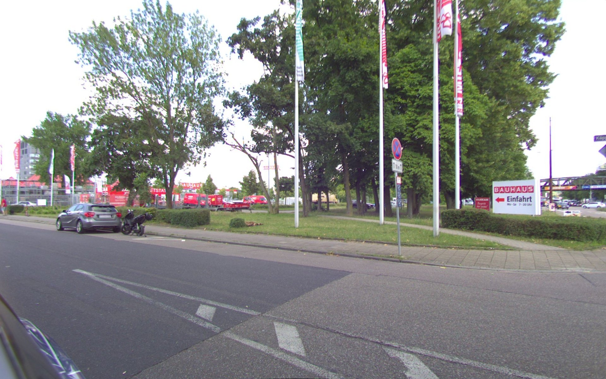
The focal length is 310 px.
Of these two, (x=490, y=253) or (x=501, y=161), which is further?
(x=501, y=161)

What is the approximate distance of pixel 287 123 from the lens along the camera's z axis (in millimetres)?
19883

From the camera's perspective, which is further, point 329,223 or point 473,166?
point 473,166

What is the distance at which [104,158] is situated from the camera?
34.6 m

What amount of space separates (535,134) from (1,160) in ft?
294

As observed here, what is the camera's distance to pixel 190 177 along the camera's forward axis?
33.3m

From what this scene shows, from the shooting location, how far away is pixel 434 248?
9.62 m

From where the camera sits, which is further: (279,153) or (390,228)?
(279,153)

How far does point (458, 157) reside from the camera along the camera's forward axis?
2008 cm

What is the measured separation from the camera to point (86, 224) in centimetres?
1440

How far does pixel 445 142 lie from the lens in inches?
774

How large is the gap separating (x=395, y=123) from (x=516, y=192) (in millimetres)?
8277

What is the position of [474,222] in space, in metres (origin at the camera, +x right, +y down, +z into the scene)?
(7.64, 1.45, 13.68)

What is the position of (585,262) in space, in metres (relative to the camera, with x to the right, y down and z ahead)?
(7.17, 1.81, 7.87)

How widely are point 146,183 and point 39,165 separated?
210 feet

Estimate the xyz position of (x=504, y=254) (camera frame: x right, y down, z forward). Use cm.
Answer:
(568, 177, 867)

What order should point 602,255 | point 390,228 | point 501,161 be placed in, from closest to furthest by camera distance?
point 602,255 < point 390,228 < point 501,161

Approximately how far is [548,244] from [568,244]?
1.77 feet

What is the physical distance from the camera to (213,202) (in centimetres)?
6016

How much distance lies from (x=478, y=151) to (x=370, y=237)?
17.0 metres

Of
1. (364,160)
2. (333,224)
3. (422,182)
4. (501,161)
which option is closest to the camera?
(333,224)

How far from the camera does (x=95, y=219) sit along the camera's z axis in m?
14.7

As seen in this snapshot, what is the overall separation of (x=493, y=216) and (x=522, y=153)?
33508 millimetres
